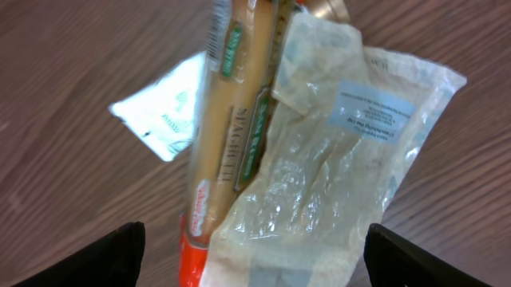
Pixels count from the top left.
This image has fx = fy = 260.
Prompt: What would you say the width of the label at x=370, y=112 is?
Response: about 0.032 m

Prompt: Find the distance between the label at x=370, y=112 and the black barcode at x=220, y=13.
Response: about 0.118 m

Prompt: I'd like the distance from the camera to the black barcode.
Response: about 0.150 m

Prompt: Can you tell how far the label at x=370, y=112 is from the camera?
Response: about 0.180 m

